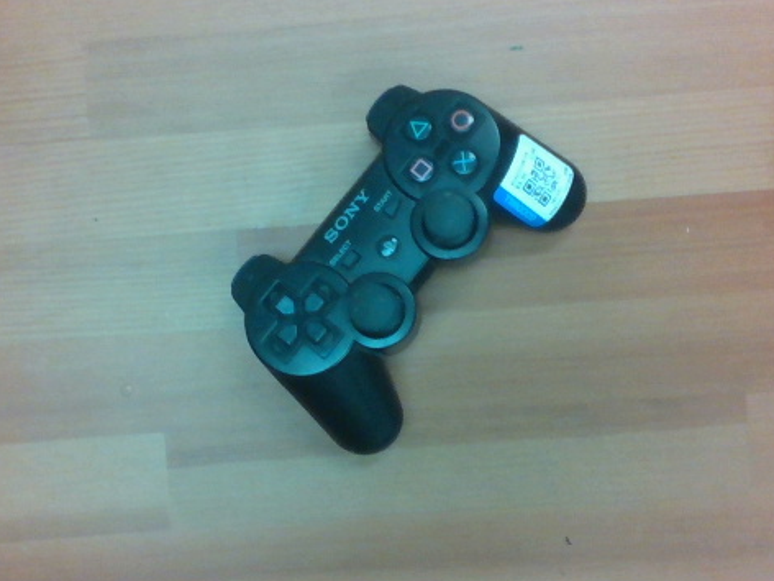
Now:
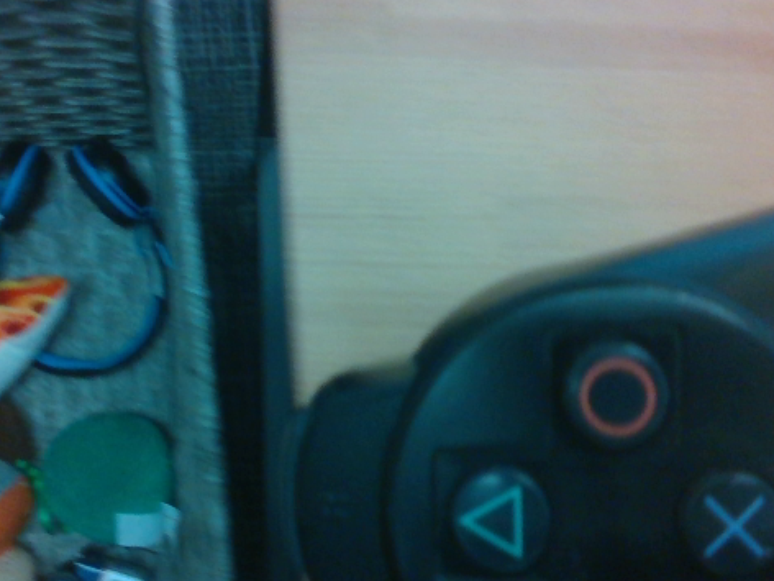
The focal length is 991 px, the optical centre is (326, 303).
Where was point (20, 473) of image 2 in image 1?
out of view
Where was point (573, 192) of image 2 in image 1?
[123, 38]
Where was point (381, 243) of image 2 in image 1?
out of view
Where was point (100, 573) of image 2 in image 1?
hidden
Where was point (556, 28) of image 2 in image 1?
out of view
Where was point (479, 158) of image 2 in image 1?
[53, 19]
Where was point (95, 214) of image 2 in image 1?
out of view
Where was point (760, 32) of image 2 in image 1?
out of view
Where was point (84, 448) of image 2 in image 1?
hidden
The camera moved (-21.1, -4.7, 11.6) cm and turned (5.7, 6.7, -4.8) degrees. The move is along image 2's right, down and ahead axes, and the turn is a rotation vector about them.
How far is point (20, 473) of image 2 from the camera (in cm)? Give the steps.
In image 1: out of view, so can't triangulate
Depth ≈ 69.8 cm
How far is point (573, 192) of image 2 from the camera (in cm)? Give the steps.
In image 1: (123, 38)
Lens distortion: small
Without the rotation = (123, 38) rotated by (-5.7, -6.7, 4.8) degrees = (24, 114)
Shift in x = 24 - 573 = -549 px
Pixels from centre = 24 - 326 = -302 px
Depth = (focal length × move right - pixels from centre × move ahead) / shift = (991 × (-21.1) - (-302) × 11.6) / (-549) = (-20910.1 - (-3503.2)) / (-549) = -17406.9 / (-549) = 31.7 cm
